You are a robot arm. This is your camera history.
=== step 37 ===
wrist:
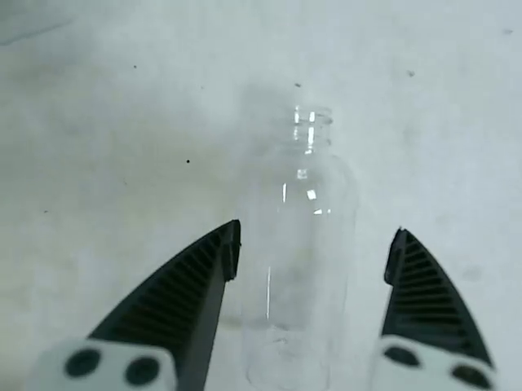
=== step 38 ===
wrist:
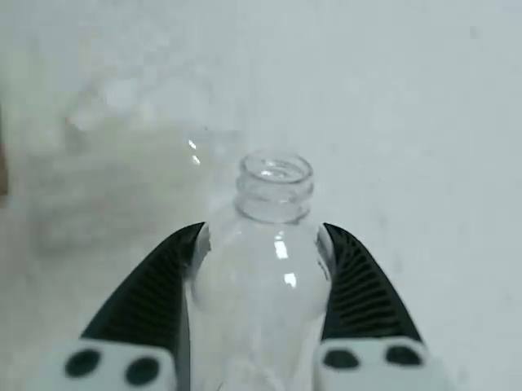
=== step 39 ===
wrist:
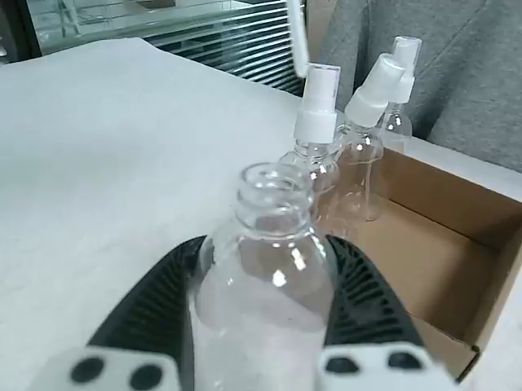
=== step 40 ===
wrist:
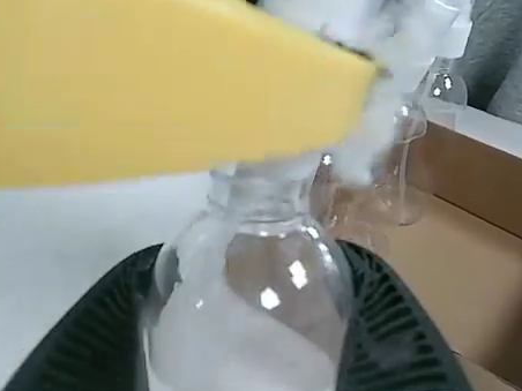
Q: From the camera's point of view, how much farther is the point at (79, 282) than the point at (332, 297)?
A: Approx. 16.4cm
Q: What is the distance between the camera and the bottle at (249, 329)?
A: Approx. 10.2cm
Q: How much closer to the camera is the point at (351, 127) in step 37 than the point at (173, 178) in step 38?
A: 7.6cm
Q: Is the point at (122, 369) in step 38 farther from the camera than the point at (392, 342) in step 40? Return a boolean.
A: False
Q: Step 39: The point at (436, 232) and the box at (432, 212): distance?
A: Approx. 1.8cm
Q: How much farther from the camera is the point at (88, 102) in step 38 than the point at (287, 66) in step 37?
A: 8.5cm
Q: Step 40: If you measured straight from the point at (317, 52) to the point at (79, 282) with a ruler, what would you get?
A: Approx. 23.1cm
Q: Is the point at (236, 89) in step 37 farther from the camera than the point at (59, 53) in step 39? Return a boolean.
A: False
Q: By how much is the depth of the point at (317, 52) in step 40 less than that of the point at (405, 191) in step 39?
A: 25.0cm
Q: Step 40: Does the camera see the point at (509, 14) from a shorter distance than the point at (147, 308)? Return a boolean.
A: False
